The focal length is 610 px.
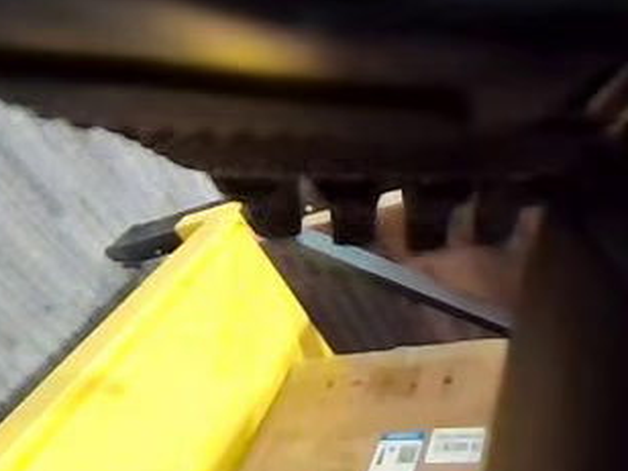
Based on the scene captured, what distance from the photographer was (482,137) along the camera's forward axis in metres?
0.058

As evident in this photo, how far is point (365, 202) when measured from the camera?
0.087 meters

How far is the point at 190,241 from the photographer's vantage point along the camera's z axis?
0.571 meters

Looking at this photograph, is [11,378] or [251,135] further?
[11,378]

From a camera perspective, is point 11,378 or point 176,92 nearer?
point 176,92

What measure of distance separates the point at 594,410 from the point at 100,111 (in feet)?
0.178

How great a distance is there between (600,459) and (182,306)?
487mm

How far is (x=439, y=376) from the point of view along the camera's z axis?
18.42 inches

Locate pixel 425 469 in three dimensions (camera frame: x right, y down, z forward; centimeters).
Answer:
(7.8, 16.8, 41.0)

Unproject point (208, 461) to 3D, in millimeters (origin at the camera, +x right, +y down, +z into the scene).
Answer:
(-88, 190, 504)

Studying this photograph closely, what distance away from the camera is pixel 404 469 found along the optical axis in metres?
0.420

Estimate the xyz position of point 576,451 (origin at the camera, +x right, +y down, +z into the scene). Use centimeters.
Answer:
(2.5, 2.1, 5.4)

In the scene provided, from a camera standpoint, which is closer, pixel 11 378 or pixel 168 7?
pixel 168 7

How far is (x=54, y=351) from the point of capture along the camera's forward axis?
25.69 inches

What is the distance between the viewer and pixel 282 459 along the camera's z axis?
499 mm

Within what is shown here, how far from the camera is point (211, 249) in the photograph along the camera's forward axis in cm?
55.3

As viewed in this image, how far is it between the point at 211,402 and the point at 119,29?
1.637 feet

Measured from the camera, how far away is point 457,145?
0.198 ft

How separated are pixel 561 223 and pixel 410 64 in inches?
1.04

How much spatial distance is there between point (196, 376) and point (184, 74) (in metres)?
0.487

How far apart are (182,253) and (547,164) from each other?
1.676 ft
